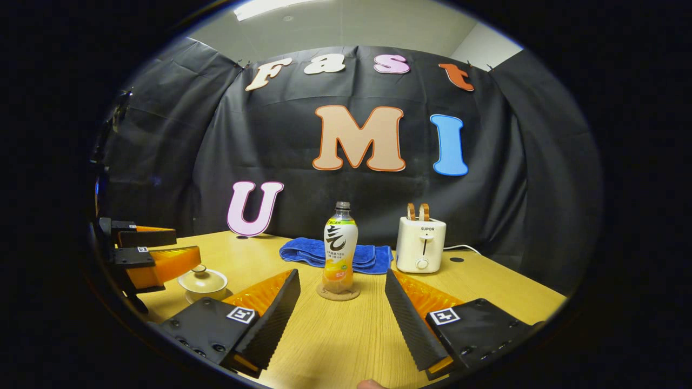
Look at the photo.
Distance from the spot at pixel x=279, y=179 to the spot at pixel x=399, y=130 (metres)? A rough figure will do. 0.47 metres
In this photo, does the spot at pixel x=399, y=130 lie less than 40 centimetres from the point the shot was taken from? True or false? false
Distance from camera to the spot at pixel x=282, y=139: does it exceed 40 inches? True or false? false
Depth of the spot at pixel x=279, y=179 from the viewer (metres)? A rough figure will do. 0.60 metres
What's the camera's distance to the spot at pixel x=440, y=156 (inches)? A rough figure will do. 19 inches
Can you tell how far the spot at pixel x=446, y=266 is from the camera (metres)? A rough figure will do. 0.37 metres
